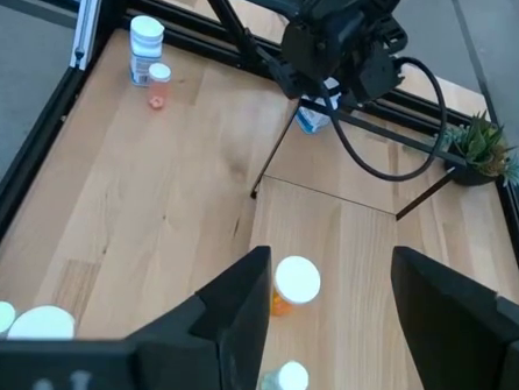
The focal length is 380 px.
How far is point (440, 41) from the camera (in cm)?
279.6
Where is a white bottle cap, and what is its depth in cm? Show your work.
Location: (296, 275)
Edge pixels: (297, 256), (297, 304)
Size in pixels = 304 - 256 = 48 px
Physical size ~ 4.5 cm
Distance from the camera = focal length * physical size / size in pixels = 380 * 4.5 / 48 = 35.6 cm
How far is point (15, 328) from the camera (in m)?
0.296
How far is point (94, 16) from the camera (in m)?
0.500
